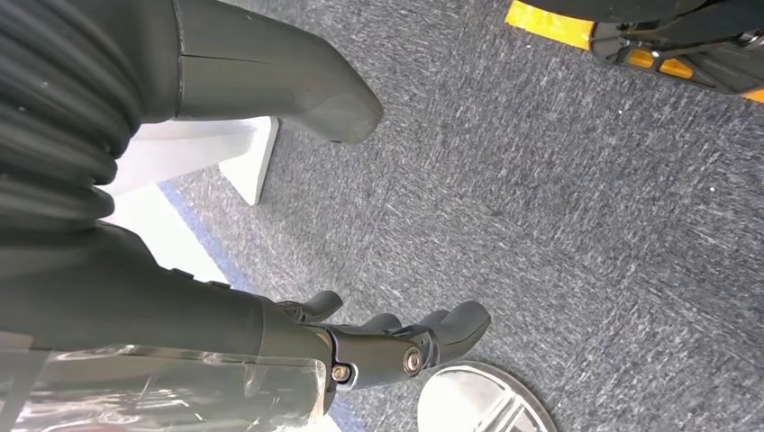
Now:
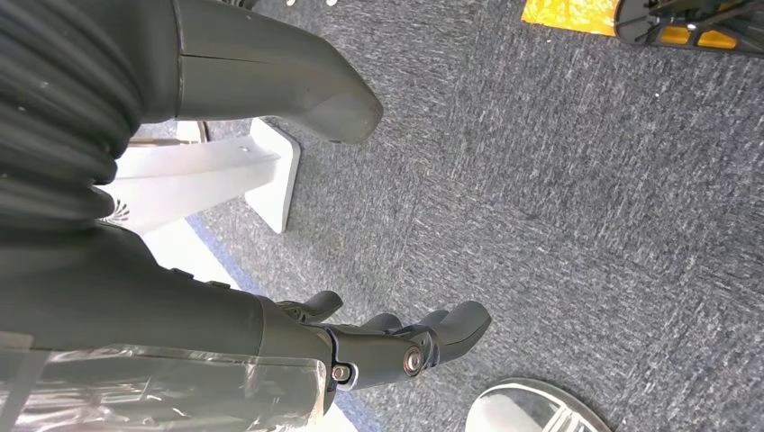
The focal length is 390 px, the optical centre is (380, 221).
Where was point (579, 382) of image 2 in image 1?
[524, 368]
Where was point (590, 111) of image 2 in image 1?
[559, 119]
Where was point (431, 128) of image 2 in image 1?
[409, 117]
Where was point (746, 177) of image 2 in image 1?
[686, 197]
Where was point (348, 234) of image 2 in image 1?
[321, 212]
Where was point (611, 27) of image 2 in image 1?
[586, 41]
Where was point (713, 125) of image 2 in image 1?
[665, 146]
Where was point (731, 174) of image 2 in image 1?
[674, 193]
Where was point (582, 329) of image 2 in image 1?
[532, 321]
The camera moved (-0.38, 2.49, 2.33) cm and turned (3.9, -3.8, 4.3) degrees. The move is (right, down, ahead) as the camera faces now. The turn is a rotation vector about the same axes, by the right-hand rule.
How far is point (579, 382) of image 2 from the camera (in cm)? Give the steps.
Match in image 1: (524, 368)
Lens distortion: small
Without the rotation = (524, 368) rotated by (-3.9, 3.8, -4.3) degrees = (571, 391)
Disparity in y = 391 - 382 = 9 px, too small to triangulate
Estimated depth ≈ 66.5 cm
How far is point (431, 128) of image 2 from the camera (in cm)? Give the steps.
Match in image 1: (409, 117)
Lens distortion: small
Without the rotation = (409, 117) rotated by (-3.9, 3.8, -4.3) degrees = (428, 142)
Disparity in y = 142 - 128 = 14 px
Pixels from centre = 142 - 221 = -79 px
Depth = (focal length * move down - pixels from centre * move ahead) / disparity = (390 * 2.49 - (-79) * 2.33) / 14 = (971.1 - (-184.07)) / 14 = 1155.17 / 14 = 82.5 cm
